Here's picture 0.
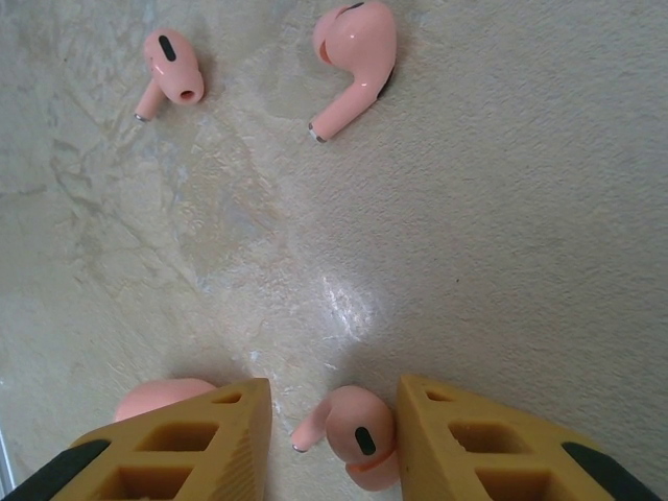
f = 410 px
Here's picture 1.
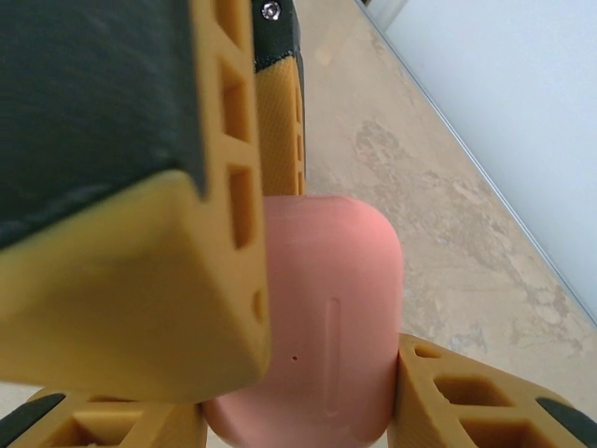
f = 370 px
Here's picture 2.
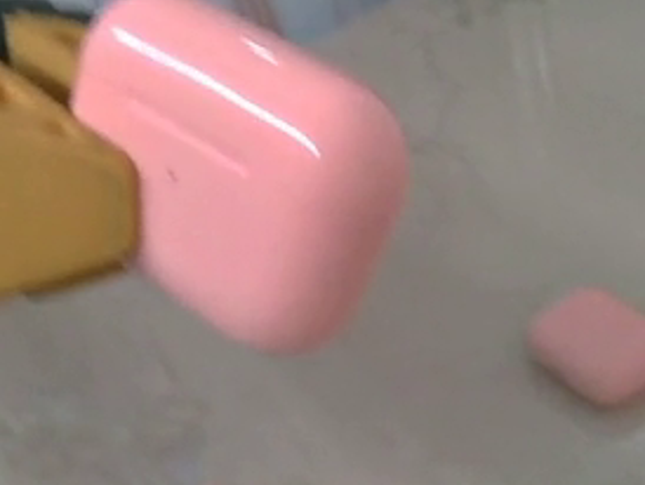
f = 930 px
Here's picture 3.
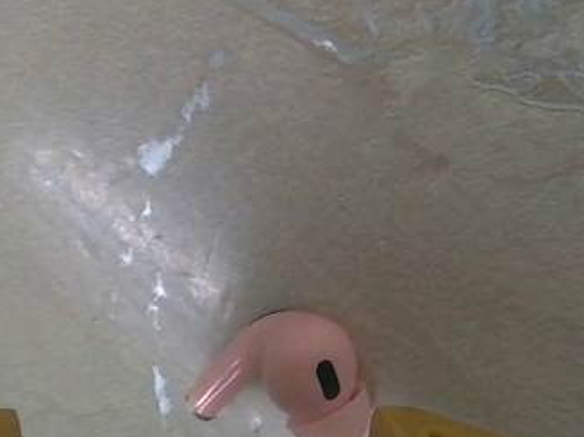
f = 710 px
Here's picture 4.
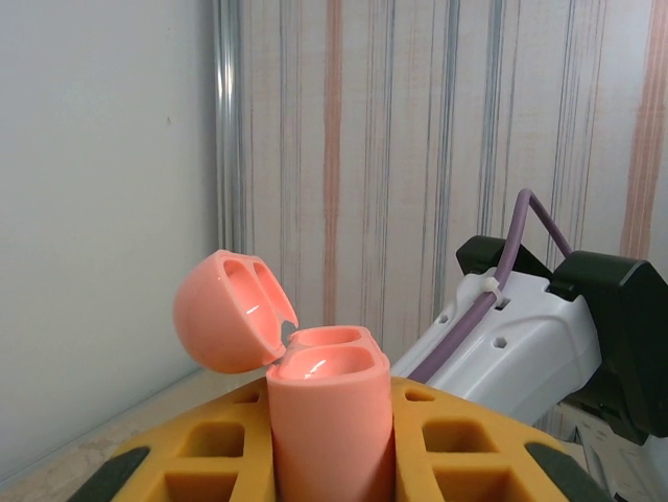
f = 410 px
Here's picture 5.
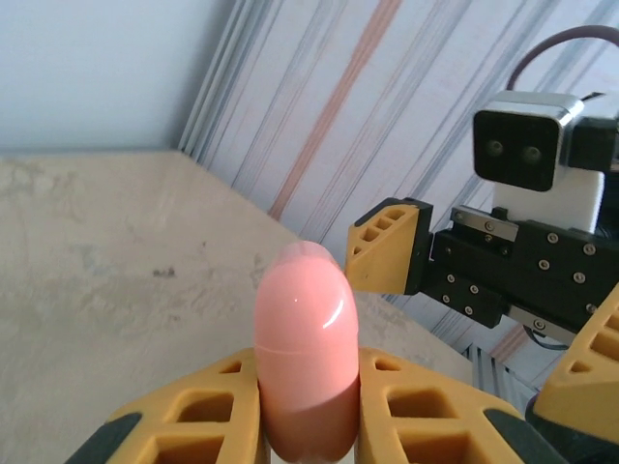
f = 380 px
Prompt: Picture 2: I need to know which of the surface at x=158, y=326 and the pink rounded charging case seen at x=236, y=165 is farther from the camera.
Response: The surface at x=158, y=326.

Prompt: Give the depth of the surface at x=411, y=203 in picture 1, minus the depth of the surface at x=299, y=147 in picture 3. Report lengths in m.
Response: 0.326 m.

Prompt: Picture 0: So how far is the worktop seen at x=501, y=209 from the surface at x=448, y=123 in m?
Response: 0.022 m.

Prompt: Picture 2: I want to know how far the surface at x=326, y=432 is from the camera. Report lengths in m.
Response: 0.428 m.

